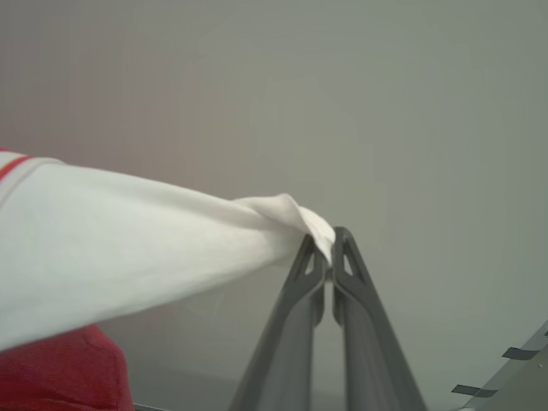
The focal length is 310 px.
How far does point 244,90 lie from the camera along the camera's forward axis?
0.227m

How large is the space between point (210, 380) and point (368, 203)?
1.038 feet

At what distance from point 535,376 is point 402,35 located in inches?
45.99

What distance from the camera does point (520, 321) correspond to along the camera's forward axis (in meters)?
0.301

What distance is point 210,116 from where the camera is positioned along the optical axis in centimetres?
24.1

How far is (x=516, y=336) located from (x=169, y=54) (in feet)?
1.469

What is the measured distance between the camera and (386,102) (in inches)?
8.47

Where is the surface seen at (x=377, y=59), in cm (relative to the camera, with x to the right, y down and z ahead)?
(7.1, -10.1, 20.2)

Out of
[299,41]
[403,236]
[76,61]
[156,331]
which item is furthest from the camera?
[156,331]

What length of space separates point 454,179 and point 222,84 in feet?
0.649

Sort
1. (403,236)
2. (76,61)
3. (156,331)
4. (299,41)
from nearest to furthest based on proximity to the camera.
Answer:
(299,41) < (76,61) < (403,236) < (156,331)

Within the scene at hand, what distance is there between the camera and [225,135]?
0.246m

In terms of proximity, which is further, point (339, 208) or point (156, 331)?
point (156, 331)

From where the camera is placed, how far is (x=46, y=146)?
0.275 m

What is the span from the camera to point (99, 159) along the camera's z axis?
0.273 m

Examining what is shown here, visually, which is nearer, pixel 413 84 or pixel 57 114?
pixel 413 84

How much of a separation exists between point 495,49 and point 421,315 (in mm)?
261

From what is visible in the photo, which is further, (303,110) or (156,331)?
(156,331)

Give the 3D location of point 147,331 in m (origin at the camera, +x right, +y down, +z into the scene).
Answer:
(-0.146, 0.147, 0.373)

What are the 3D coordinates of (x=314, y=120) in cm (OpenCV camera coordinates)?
(3.1, -6.4, 23.0)

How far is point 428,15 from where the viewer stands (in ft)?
0.606

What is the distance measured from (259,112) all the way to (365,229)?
0.137 metres

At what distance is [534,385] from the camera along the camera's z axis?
0.797 meters
